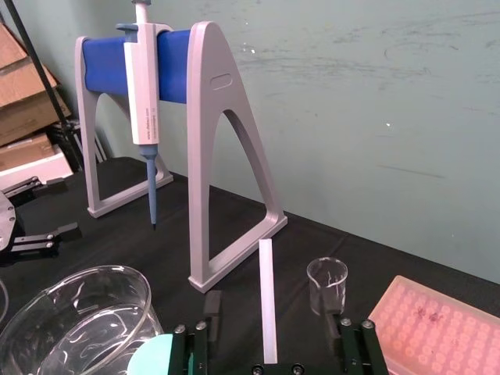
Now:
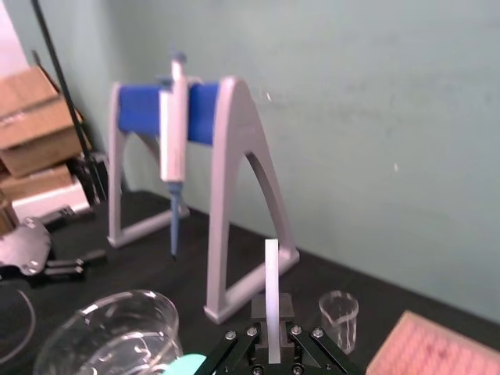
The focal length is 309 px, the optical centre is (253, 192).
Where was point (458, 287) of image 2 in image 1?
[448, 245]
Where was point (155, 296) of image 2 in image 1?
[125, 271]
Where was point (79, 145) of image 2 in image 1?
[54, 112]
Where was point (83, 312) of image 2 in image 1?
[49, 291]
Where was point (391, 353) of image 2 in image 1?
[381, 319]
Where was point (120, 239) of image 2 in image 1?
[100, 209]
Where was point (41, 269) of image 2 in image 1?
[3, 245]
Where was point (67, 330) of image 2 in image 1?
[28, 315]
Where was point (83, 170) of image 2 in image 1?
[64, 139]
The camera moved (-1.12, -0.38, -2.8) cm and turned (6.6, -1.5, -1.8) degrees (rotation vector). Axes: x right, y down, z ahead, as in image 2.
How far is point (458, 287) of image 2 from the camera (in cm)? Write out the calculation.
Match in image 1: (448, 245)
Lens distortion: small
Corrected for the turn = (448, 245) rotated by (-6.6, 1.5, 1.8) degrees = (463, 290)
Shift in x = 463 - 458 = 5 px, too small to triangulate
Depth by eye ≈ 61.7 cm
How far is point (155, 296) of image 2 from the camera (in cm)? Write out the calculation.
Match in image 1: (125, 271)
Lens distortion: small
Corrected for the turn = (125, 271) rotated by (-6.6, 1.5, 1.8) degrees = (127, 305)
Shift in x = 127 - 155 = -28 px
Pixels from centre = 127 - 253 = -126 px
Depth = (focal length × move right - pixels from centre × move ahead) / shift = (309 × (-1.12) - (-126) × (-2.8)) / (-28) = (-346.08 - 352.8) / (-28) = -698.88 / (-28) = 25.0 cm
